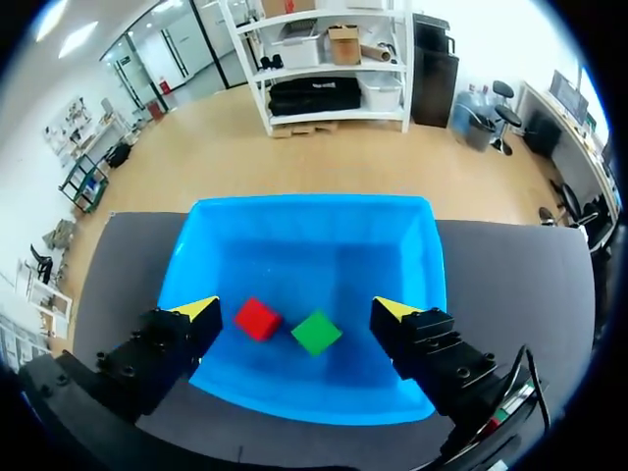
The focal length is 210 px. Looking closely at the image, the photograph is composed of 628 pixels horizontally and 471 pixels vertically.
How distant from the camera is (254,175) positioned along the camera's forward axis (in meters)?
1.382

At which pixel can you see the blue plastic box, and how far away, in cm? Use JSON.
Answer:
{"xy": [305, 231], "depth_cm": 20.5}

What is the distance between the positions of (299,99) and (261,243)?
1.480 m

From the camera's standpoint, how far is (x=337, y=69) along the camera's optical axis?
1.012 m

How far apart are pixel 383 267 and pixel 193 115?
10.299ft

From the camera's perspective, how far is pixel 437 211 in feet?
3.178

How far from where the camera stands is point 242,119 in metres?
1.881

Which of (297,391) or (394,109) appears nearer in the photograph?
(297,391)

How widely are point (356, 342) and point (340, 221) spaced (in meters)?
0.114

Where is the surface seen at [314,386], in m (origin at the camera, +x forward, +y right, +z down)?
(0.148, 0.010, 0.142)

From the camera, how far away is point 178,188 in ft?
4.925

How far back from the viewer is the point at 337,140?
1.411 metres

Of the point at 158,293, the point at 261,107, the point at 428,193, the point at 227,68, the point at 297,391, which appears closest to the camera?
the point at 297,391

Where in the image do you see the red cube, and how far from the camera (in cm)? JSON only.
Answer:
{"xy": [257, 318], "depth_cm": 16.6}

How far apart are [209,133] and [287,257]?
2.186 metres

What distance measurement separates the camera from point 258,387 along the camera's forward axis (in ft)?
0.466

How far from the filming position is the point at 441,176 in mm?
1086

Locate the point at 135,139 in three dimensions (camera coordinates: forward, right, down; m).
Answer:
(2.633, -3.082, -1.648)
